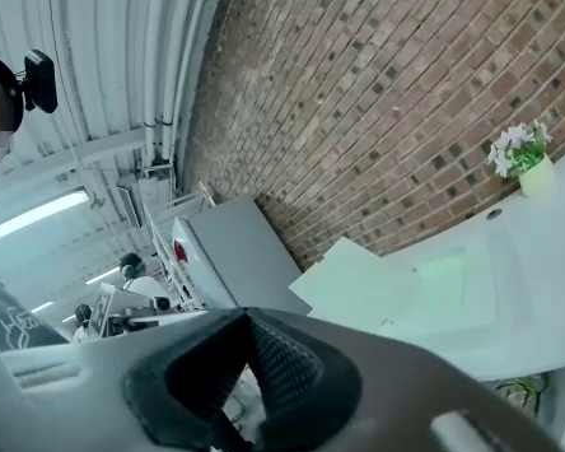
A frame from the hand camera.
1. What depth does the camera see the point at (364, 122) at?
The camera is 727 millimeters from the point at (364, 122).
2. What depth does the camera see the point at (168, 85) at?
The camera is 1096 millimeters from the point at (168, 85).
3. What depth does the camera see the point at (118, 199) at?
The camera is 2288 millimeters from the point at (118, 199).
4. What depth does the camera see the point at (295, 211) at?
The camera is 1214 millimeters from the point at (295, 211).
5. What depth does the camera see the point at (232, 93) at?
The camera is 1107 millimeters from the point at (232, 93).
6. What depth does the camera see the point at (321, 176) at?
The camera is 983 millimeters from the point at (321, 176).
